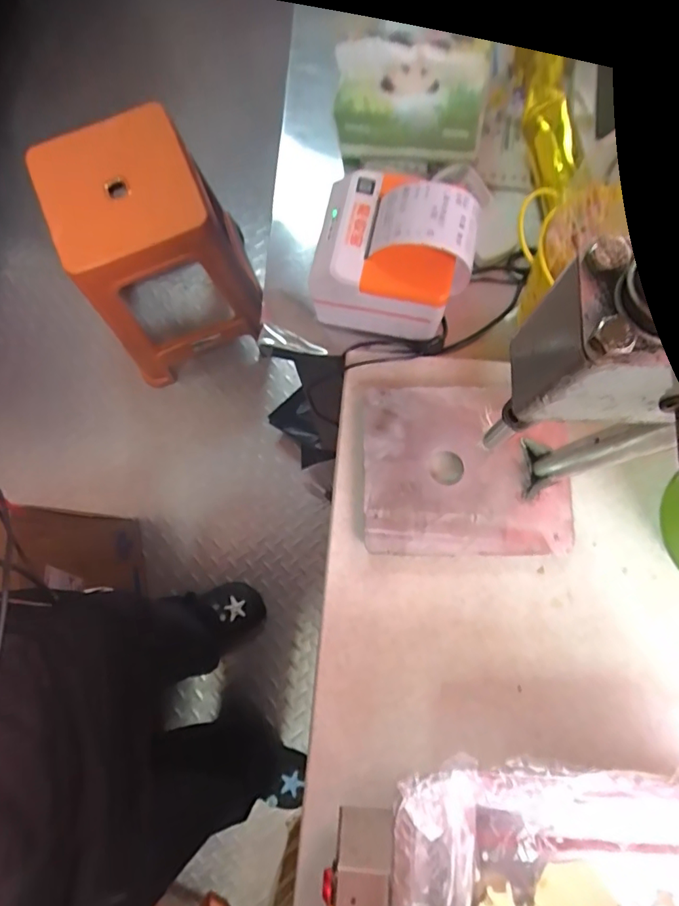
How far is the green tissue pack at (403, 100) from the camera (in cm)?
48.5
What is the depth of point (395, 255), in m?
0.404
